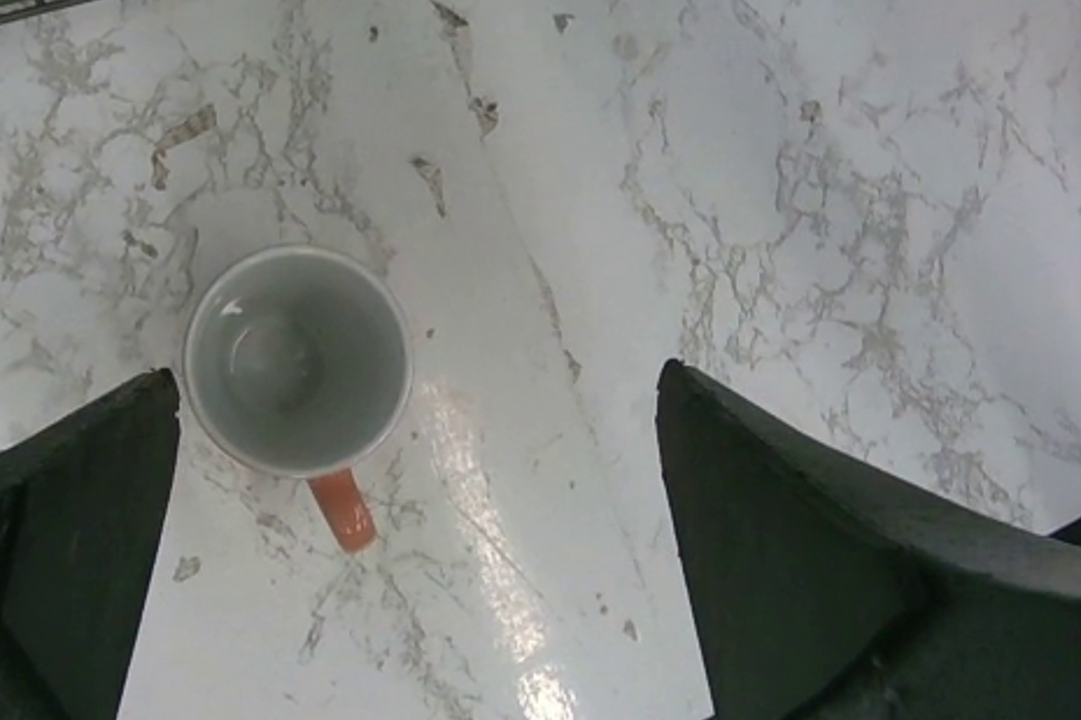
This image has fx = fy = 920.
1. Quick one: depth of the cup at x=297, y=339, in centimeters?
35.0 cm.
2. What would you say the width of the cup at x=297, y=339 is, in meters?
0.068 m.
